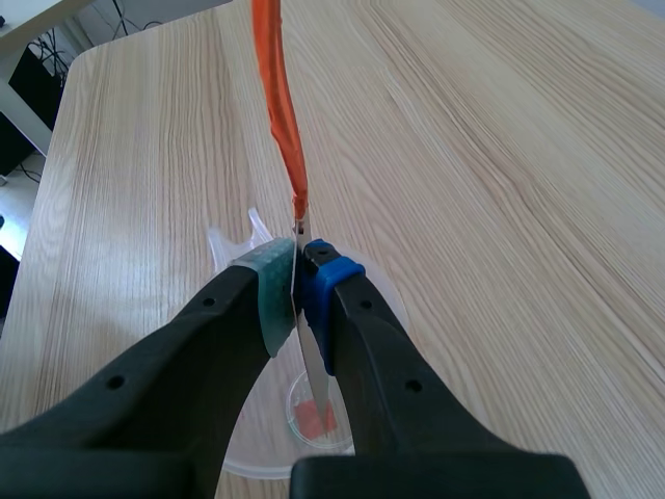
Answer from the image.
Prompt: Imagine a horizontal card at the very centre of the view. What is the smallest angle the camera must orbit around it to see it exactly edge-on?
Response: 53°.

